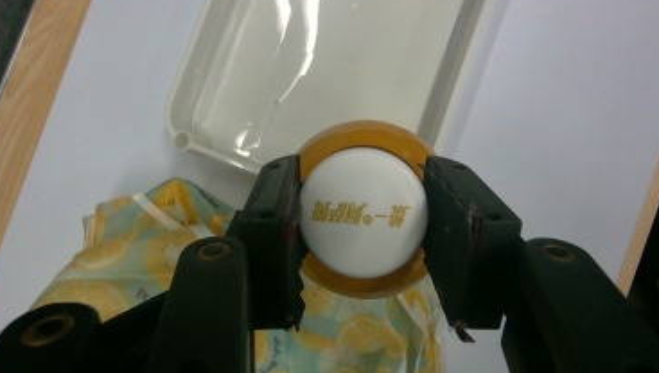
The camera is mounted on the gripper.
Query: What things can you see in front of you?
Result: I can see a bottle with a white cap held in my gripper, a white tray, and a lemon-patterned cloth on a white table.
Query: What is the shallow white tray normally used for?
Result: It is normally used for holding or carrying items.
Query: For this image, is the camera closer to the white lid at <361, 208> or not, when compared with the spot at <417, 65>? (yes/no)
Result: Yes
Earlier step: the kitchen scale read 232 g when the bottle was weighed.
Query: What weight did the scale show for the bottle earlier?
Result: 232 g
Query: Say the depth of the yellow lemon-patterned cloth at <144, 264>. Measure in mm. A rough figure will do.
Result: The depth is 246mm.
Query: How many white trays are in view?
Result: One tray
